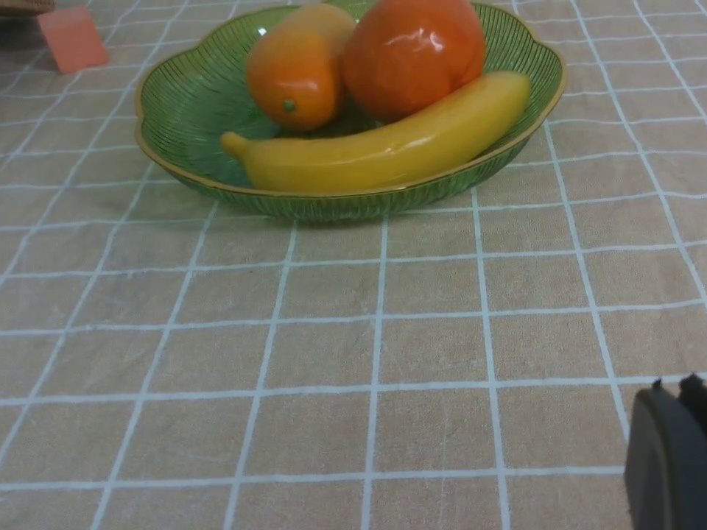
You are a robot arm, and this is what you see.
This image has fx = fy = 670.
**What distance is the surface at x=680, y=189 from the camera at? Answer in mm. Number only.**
364

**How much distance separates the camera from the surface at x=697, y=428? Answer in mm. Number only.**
99

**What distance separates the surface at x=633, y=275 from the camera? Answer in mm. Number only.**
317

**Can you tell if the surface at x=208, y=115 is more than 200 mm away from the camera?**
Yep.

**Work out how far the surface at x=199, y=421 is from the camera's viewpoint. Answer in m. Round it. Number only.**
0.28

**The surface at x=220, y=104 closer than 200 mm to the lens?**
Nope.

